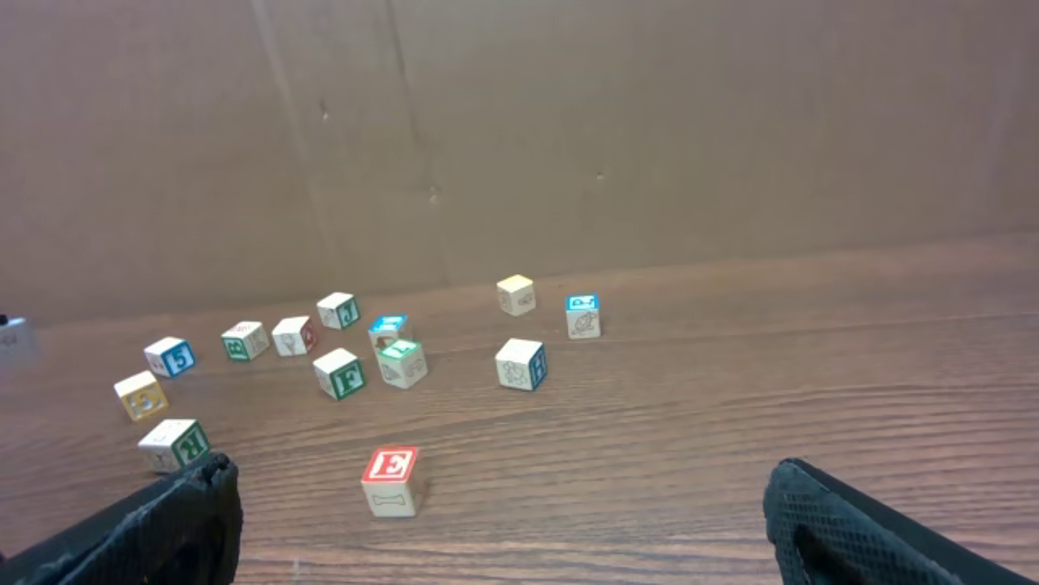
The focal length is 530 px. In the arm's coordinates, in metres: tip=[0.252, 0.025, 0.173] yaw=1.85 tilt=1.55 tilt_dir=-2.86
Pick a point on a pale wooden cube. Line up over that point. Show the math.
Pale wooden cube: pixel (174, 444)
Going straight down, the gripper lands: below the picture
Gap right in the picture ≈ -0.282 m
Gap up in the picture ≈ 0.229 m
Picture right, in the arm's axes = (cos(yaw), sin(yaw)) = (cos(1.85), sin(1.85)) = (-0.276, 0.961)
Picture up, in the arm's axes = (-sin(yaw), cos(yaw)) = (-0.961, -0.276)
Move = gap right · picture right + gap up · picture up = -0.282 · (-0.276, 0.961) + 0.229 · (-0.961, -0.276) = (-0.142, -0.334) m
New position = tip + move = (0.252, 0.025) + (-0.142, -0.334) = (0.110, -0.309) m
Distance to move = √((-0.142)² + (-0.334)²) = 0.363 m
Lined up before the move (within 0.02 m)? 0.363 ≥ 0.02, so no
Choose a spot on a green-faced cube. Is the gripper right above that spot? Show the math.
Green-faced cube: pixel (336, 366)
Going straight down, the gripper lands: below the picture
Gap right in the picture ≈ -0.182 m
Gap up in the picture ≈ 0.310 m
Picture right, in the arm's axes = (cos(yaw), sin(yaw)) = (cos(1.85), sin(1.85)) = (-0.276, 0.961)
Picture up, in the arm's axes = (-sin(yaw), cos(yaw)) = (-0.961, -0.276)
Move = gap right · picture right + gap up · picture up = -0.182 · (-0.276, 0.961) + 0.310 · (-0.961, -0.276) = (-0.248, -0.260) m
New position = tip + move = (0.252, 0.025) + (-0.248, -0.260) = (0.004, -0.235) m
Distance to move = √((-0.248)² + (-0.260)²) = 0.359 m
Lined up (within 0.02 m)? 0.359 ≥ 0.02, so no
